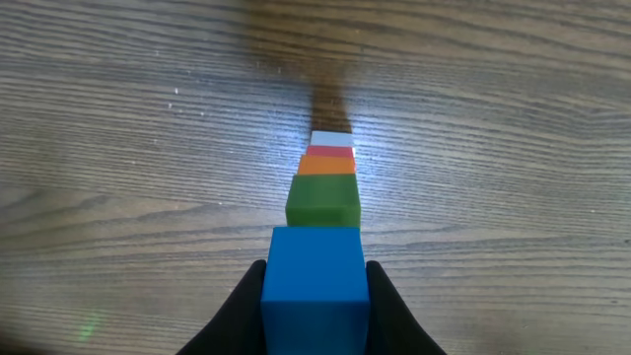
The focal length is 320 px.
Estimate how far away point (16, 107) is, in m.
0.207
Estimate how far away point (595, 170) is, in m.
0.210
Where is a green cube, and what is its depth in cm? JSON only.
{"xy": [322, 201], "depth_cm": 11.3}
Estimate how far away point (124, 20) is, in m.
0.182
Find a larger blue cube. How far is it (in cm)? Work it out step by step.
Position in the image: (314, 299)
Edges: (263, 290), (367, 290)
Size in pixels = 367 − 263 = 104 px
Actual size ≈ 2.4 cm
Depth = focal length × actual size / size in pixels = 320 × 2.4 / 104 = 7.4 cm
